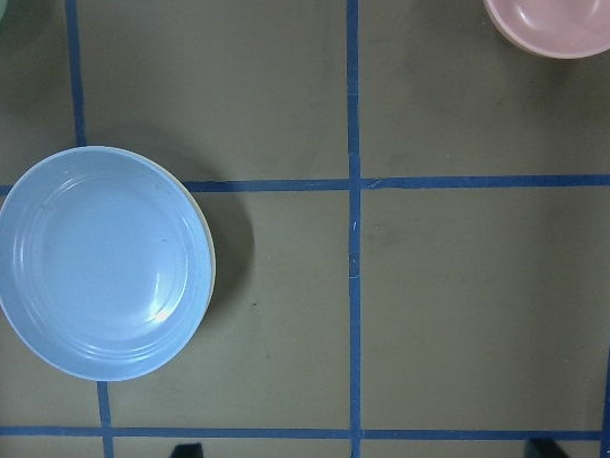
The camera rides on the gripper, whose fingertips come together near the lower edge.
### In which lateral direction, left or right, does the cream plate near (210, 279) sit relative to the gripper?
left

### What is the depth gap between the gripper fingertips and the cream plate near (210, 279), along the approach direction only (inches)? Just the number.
11.3

